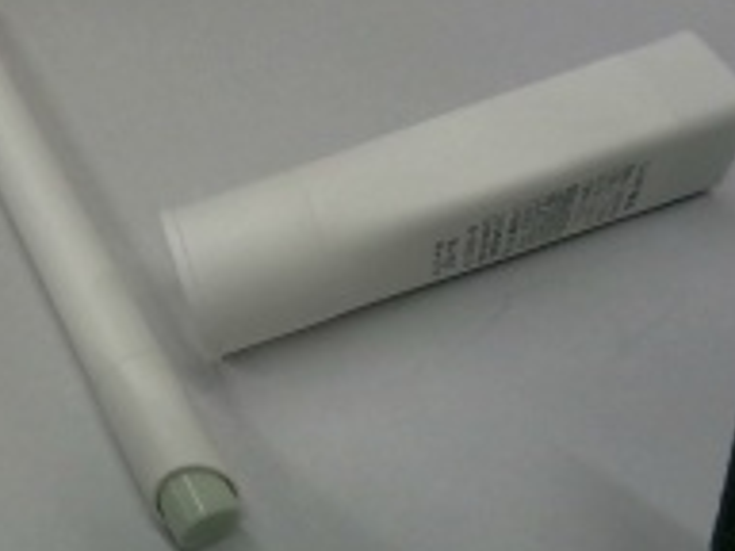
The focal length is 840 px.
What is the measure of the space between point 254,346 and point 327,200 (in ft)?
0.090

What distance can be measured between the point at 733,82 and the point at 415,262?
0.053 metres

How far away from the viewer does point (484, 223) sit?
0.426 feet

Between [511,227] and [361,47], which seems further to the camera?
[361,47]

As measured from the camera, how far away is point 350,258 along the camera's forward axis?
125 millimetres

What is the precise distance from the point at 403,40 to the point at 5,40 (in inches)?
3.54

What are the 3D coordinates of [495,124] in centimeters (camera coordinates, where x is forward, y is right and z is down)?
(13.2, 1.8, -2.2)

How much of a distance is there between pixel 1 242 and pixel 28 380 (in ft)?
0.106

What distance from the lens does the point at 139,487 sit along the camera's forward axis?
4.78 inches

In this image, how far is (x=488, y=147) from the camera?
0.129 meters

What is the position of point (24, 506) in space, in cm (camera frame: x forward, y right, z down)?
(12.0, -5.3, 3.6)

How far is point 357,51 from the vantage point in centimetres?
17.3

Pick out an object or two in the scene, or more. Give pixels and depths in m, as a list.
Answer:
- short white tube [465, 189]: 0.126 m
- thin white pen [74, 269]: 0.135 m

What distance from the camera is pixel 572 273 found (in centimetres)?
14.0

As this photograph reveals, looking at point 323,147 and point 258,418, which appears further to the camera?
point 323,147

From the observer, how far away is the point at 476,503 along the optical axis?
11.9 cm

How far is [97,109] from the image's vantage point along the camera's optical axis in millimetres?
169
